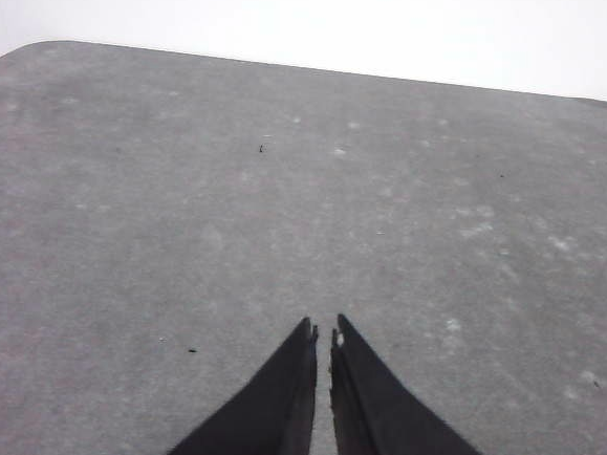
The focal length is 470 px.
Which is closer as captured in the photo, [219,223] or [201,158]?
[219,223]

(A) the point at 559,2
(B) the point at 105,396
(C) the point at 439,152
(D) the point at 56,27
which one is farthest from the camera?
(D) the point at 56,27

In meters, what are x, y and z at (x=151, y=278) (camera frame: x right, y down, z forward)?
(-0.094, 0.031, 0.299)

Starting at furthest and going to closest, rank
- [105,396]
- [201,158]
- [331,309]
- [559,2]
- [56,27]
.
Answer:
[56,27], [559,2], [201,158], [331,309], [105,396]

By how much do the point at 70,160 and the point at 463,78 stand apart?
55.1cm

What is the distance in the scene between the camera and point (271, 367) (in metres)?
0.097

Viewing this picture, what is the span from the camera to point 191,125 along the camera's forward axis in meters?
0.493

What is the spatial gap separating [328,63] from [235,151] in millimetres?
316

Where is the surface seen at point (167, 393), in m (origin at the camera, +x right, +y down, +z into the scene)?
(-0.065, 0.080, 0.235)

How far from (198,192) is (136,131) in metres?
0.129

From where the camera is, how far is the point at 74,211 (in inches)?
13.79

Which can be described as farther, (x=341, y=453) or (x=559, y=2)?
(x=559, y=2)

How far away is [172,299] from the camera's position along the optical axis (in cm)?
28.6

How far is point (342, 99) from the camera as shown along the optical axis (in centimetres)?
60.8

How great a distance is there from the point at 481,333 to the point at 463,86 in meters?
0.519

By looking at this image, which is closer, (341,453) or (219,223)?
(341,453)

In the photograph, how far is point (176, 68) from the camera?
2.107ft

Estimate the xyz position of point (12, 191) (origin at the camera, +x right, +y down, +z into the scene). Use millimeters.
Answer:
(-216, -27, 364)

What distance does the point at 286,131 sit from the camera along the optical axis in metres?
0.506

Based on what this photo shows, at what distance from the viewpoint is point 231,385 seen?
0.790 feet

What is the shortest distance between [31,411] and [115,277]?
0.306 feet

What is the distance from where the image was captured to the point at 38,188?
1.218ft

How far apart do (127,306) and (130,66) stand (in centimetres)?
44.9
